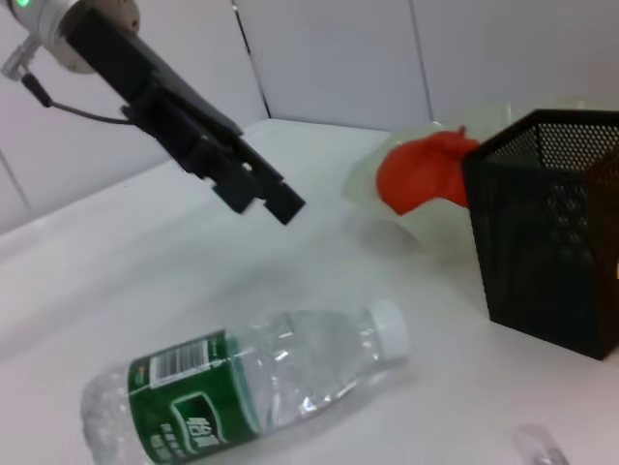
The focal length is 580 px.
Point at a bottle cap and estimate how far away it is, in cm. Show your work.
Pixel: (390, 322)
Opposite edges: (378, 334), (406, 325)
Size in the image = √((406 − 378)² + (334 − 325)²) = 29 px
Actual size ≈ 1.7 cm
Distance from the camera = focal length × actual size / size in the image = 580 × 1.7 / 29 = 34.0 cm
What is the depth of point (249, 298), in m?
0.470
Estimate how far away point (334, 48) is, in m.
0.760
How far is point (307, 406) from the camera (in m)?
0.327
